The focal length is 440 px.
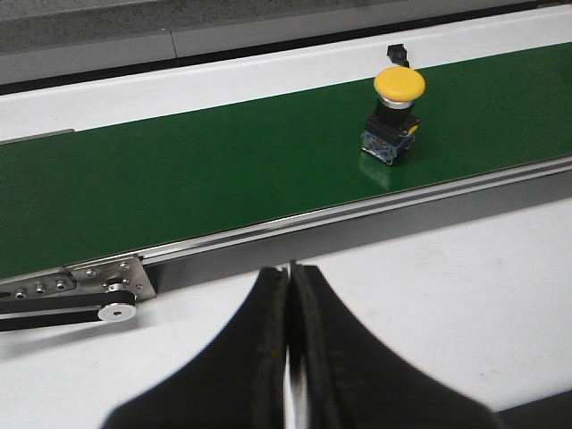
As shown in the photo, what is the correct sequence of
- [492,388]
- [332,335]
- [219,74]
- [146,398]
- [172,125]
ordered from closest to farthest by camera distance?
[146,398]
[332,335]
[492,388]
[172,125]
[219,74]

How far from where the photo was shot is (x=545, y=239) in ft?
1.342

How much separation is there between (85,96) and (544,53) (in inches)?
21.06

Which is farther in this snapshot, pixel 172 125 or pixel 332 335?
pixel 172 125

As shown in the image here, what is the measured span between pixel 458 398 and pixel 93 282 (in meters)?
0.332

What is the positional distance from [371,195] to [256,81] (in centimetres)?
27.8

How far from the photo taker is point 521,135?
395 mm

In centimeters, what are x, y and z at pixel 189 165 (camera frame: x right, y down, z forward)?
(-8.6, -2.5, 38.6)

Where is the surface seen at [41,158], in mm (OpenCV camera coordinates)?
(-220, -32, 396)

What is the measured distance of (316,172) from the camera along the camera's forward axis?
37.8cm

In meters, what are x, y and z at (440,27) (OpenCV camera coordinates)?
(0.220, -0.240, 0.635)

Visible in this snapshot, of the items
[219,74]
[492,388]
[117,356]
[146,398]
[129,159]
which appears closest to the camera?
[146,398]

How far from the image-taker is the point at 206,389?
64 mm

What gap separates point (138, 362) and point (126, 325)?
35 millimetres

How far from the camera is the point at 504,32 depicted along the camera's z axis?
62.4 centimetres

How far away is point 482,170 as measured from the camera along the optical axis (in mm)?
373

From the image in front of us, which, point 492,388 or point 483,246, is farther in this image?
point 483,246

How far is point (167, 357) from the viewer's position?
35.1cm

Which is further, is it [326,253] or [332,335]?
[326,253]

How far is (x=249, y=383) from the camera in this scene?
0.065 m

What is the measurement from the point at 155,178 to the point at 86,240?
76mm

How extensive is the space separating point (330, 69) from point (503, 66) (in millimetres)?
211

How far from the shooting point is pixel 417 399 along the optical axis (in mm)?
62
